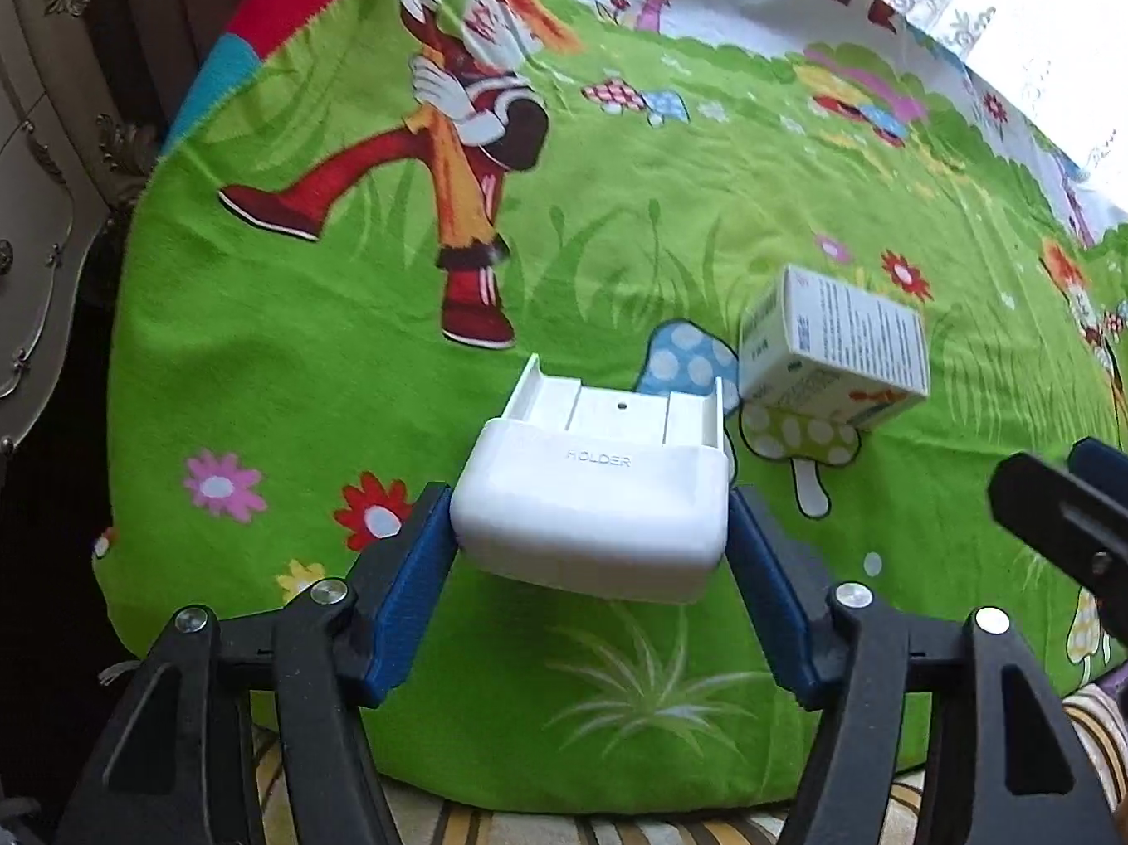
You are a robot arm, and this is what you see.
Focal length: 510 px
The span of the white plastic holder from edge to edge is 5.9 cm.
The 3D distance between the white plastic holder at (586, 488) and the green cartoon bedsheet at (503, 114) comes to 20.3 cm.
From the camera's viewpoint, the closer of the white plastic holder and the green cartoon bedsheet is the white plastic holder.
